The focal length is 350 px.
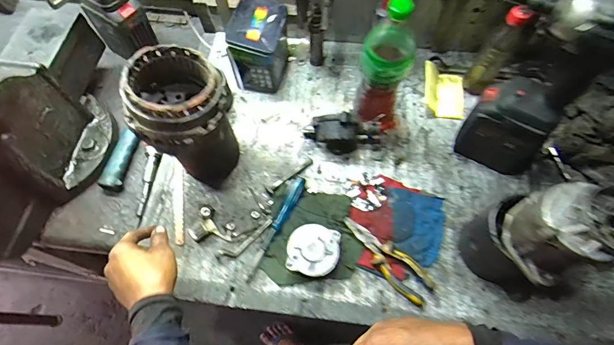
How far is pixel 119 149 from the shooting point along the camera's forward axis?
688mm

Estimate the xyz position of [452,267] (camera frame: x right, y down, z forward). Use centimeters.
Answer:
(24.6, 16.0, 58.5)

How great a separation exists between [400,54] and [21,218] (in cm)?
71.3

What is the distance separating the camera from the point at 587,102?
0.645 m

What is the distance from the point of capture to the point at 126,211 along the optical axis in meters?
0.667

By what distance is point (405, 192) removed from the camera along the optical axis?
2.047ft

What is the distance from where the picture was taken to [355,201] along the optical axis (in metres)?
0.627

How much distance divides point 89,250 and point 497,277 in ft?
2.348

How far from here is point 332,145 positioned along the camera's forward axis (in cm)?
67.9

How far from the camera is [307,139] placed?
2.255 ft

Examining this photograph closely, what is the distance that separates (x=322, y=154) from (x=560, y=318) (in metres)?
0.474

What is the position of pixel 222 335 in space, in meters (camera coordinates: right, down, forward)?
(-0.339, 0.657, 1.401)

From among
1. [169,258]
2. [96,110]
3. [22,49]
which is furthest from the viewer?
[96,110]

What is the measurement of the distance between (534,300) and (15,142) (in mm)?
859

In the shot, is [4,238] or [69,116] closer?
[4,238]

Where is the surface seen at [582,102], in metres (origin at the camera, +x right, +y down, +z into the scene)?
(0.519, -0.132, 0.653)

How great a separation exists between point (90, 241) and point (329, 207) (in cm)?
44.3

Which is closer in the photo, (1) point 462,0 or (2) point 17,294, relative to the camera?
(1) point 462,0

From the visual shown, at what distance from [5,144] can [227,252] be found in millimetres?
378

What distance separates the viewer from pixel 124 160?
0.684 metres

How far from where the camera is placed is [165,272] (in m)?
0.446

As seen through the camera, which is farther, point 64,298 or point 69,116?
point 64,298

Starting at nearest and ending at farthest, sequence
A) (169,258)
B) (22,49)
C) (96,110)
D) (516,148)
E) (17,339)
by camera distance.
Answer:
(169,258) → (516,148) → (22,49) → (96,110) → (17,339)
